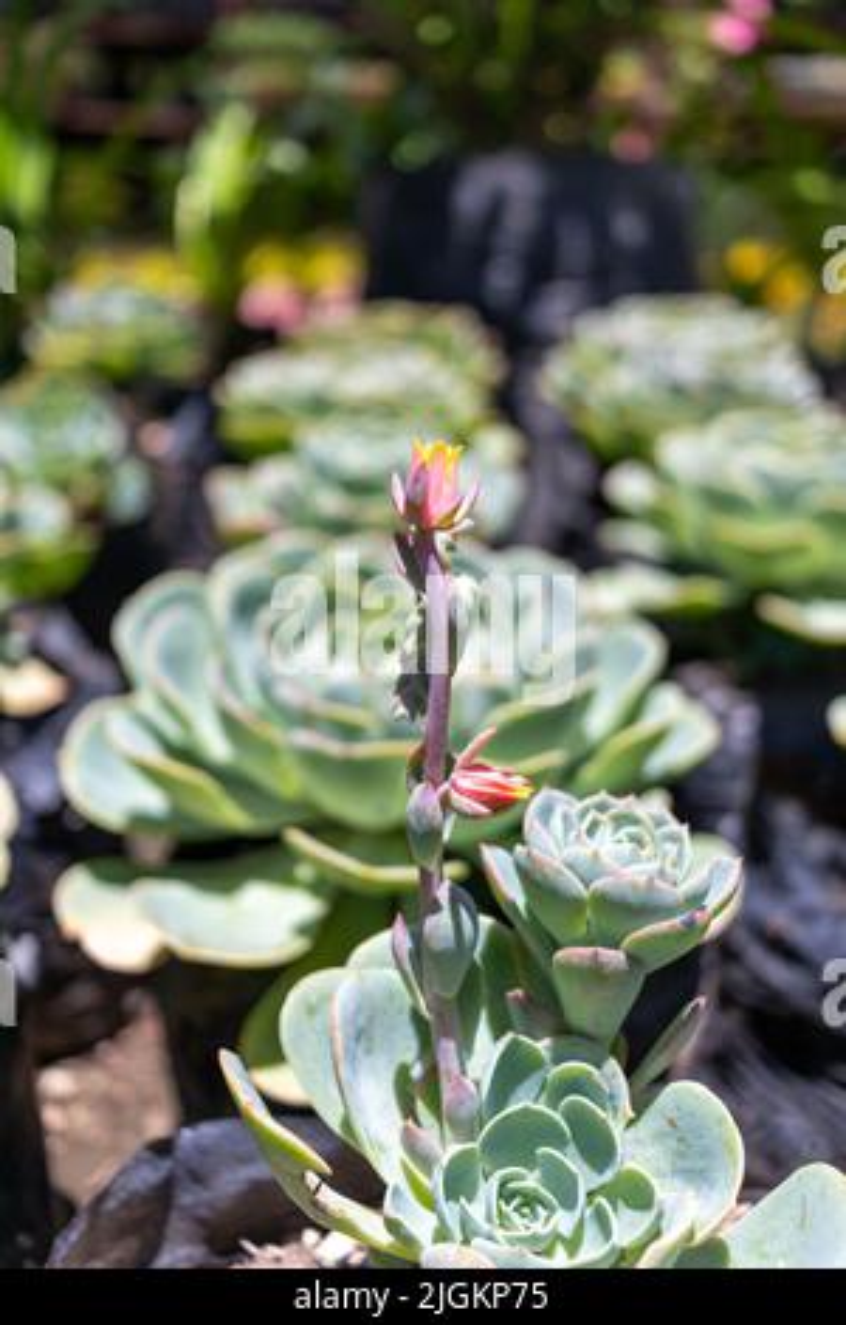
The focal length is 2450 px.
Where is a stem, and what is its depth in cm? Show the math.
Position in the image: (435, 779)
Endpoints: (430, 537), (441, 1100)
Size in the image = sqrt((441 - 430)**2 + (1100 - 537)**2) = 563 px
Actual size ~ 13.3 cm
Depth = focal length * actual size / size in the image = 2450 * 13.3 / 563 = 57.9 cm
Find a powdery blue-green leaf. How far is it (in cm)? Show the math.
Position in the image: (689, 1151)
Endpoints: (664, 1089), (717, 1227)
Size in the image = sqrt((717 - 664)**2 + (1227 - 1089)**2) = 148 px
Actual size ~ 3.5 cm
Depth = focal length * actual size / size in the image = 2450 * 3.5 / 148 = 57.9 cm
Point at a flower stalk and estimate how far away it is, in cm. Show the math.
Position in the image: (432, 771)
Endpoints: (421, 444), (449, 1137)
Size in the image = sqrt((449 - 421)**2 + (1137 - 444)**2) = 694 px
Actual size ~ 15.7 cm
Depth = focal length * actual size / size in the image = 2450 * 15.7 / 694 = 55.4 cm
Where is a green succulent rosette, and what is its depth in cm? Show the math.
Position in the image: (322, 748)
Endpoints: (63, 878), (661, 641)
Size in the image = sqrt((661 - 63)**2 + (878 - 641)**2) = 643 px
Actual size ~ 19.8 cm
Depth = focal length * actual size / size in the image = 2450 * 19.8 / 643 = 75.4 cm
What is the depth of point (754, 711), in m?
0.87
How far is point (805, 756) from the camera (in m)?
0.88
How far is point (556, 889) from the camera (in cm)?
56.7
